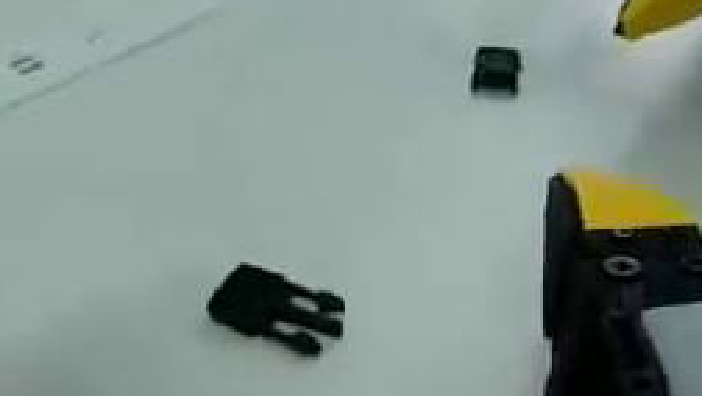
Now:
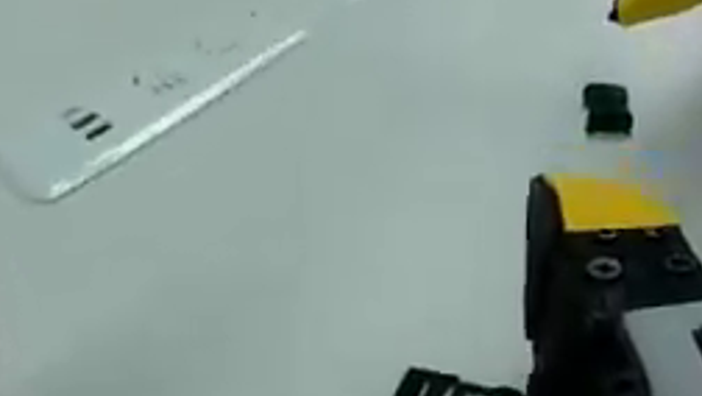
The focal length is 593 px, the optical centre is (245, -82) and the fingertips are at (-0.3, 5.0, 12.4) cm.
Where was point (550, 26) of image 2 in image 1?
[535, 16]
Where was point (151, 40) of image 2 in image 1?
[137, 21]
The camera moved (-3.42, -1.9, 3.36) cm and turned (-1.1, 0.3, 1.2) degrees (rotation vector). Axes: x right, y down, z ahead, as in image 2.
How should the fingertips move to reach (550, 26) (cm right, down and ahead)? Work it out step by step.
Match in image 1: (535, 16)
Lens distortion: too large to triangulate
Depth by eye ≈ 28.0 cm
Right of the camera ≈ 16.1 cm
Down from the camera ≈ 5.7 cm
From the fingertips = (right, down, depth) − fingertips = (16.1, 5.7, 28.0) − (-0.3, 5.0, 12.4) = (16.4, 0.7, 15.6) cm
Would the fingertips close on that exact spot? no
